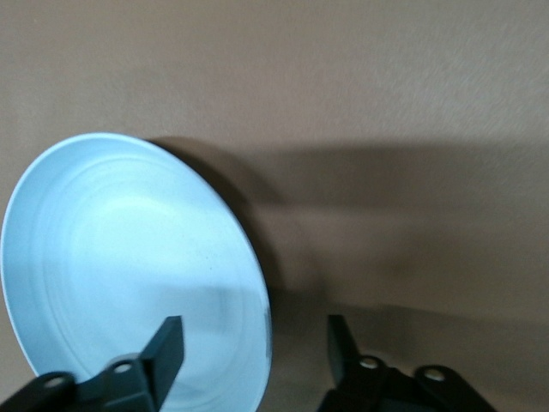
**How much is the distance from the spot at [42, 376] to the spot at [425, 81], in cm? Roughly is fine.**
about 18 centimetres

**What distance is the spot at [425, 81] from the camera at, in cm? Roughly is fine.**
about 14 centimetres

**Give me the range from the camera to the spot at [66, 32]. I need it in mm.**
about 212 millimetres

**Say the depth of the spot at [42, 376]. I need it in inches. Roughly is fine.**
about 4 inches

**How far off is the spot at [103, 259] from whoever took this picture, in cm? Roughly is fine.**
about 23 centimetres

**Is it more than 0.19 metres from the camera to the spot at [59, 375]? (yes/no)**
no

